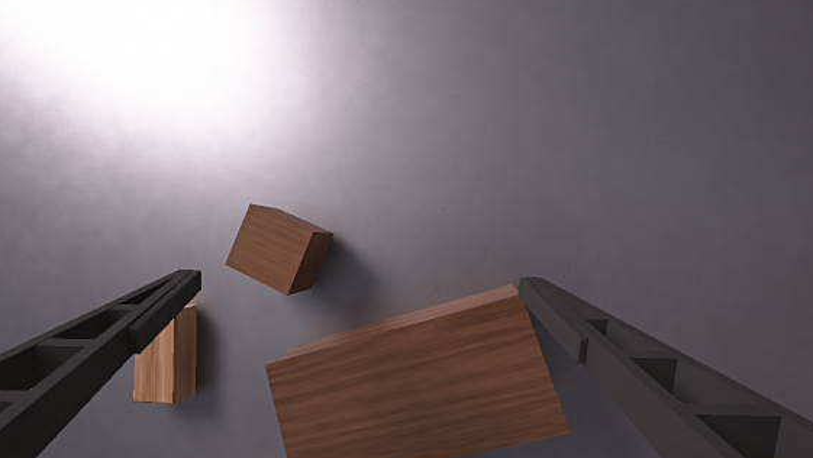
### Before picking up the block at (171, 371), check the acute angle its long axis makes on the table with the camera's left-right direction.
88 degrees

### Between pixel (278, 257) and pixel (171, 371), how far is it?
82 mm

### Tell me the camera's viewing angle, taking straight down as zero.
8 degrees

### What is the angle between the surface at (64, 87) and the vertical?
90 degrees

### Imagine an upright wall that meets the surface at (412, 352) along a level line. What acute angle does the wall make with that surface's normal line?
0 degrees

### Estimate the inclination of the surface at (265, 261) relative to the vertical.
90 degrees

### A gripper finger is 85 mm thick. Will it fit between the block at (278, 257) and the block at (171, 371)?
No

